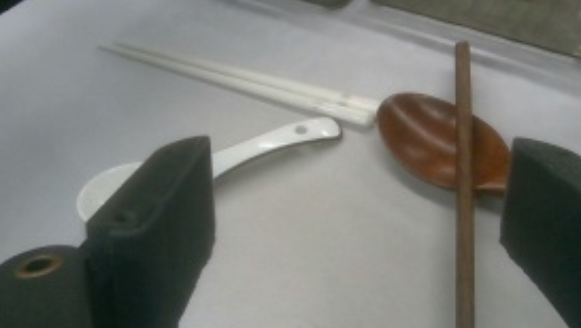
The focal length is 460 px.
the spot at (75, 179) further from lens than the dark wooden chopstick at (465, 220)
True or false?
True
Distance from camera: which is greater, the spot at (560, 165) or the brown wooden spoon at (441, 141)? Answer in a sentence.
Of the spot at (560, 165) and the brown wooden spoon at (441, 141), the more remote from the camera is the brown wooden spoon at (441, 141).
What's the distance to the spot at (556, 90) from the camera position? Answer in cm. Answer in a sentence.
Seen from the camera, the spot at (556, 90) lies at a depth of 22 cm.
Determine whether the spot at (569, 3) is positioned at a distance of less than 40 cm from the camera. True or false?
True
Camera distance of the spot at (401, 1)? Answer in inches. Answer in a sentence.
From the viewpoint of this photo, the spot at (401, 1) is 11 in away.
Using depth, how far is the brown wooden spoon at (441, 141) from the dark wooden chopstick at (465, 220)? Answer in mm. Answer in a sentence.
Between the brown wooden spoon at (441, 141) and the dark wooden chopstick at (465, 220), the distance is 38 mm.
